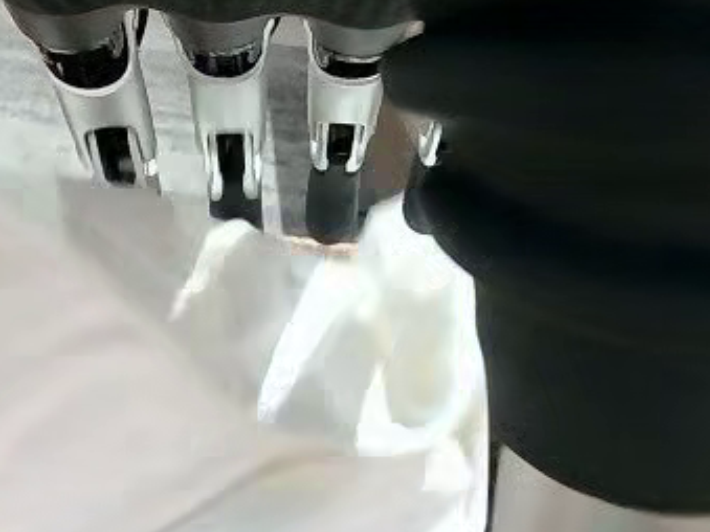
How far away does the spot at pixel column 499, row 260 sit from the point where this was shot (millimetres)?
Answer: Close to 66 mm.
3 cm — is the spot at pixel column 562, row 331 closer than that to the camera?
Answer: no
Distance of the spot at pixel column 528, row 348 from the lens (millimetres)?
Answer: The camera is 70 mm from the spot at pixel column 528, row 348.
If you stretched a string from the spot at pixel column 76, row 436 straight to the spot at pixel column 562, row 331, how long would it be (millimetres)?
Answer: 127 mm
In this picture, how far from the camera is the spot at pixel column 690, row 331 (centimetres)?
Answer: Its depth is about 6.0 cm.
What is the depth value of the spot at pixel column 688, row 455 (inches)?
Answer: It's about 2.7 in away.
